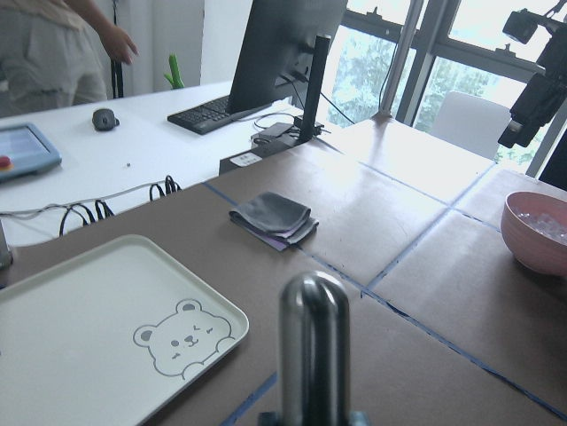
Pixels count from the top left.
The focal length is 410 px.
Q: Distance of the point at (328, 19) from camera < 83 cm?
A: no
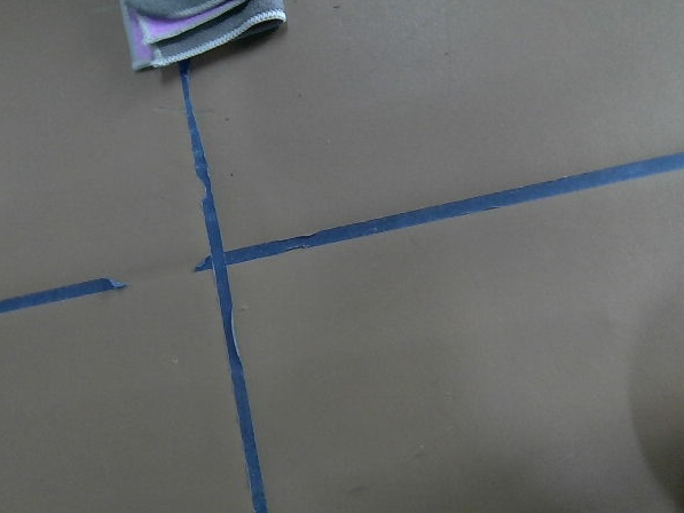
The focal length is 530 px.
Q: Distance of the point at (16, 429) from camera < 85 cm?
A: yes
